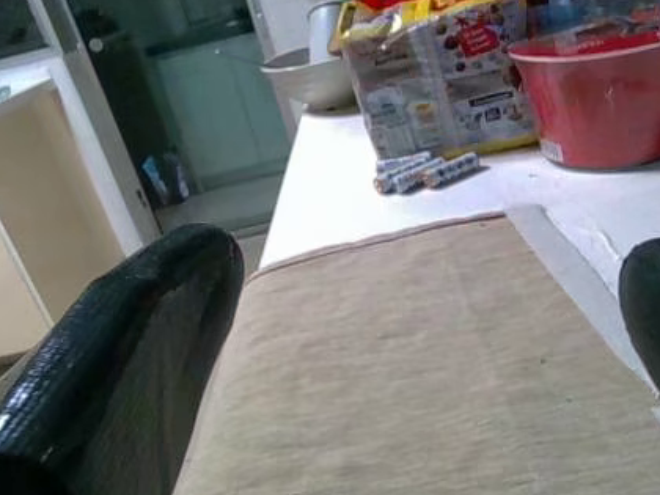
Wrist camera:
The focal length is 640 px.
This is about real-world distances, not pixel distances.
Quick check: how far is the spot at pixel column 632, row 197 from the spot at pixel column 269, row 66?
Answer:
50.8 cm
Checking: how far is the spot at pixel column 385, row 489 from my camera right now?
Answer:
22.9 cm
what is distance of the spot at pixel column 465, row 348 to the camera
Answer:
28.5 cm
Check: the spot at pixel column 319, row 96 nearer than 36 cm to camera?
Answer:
no
